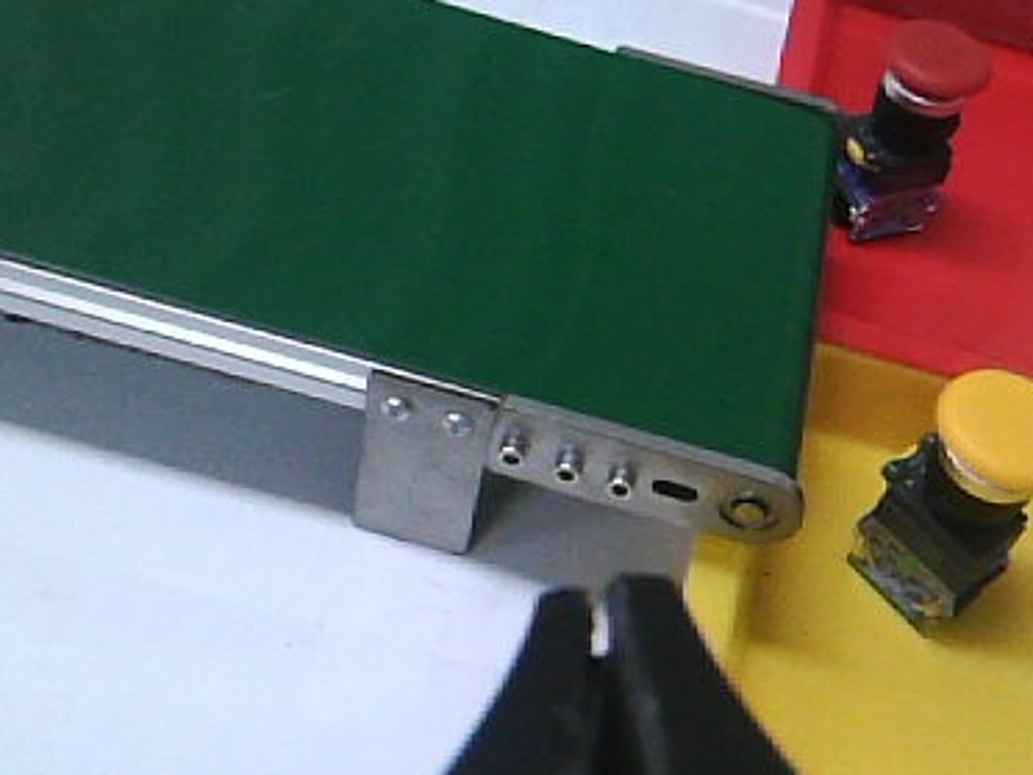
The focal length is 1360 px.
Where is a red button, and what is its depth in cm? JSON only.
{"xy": [937, 59], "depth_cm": 46.1}
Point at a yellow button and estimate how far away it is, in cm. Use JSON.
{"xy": [1006, 431], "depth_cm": 35.4}
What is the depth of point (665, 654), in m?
0.098
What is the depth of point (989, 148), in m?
0.557
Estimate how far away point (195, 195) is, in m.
0.366
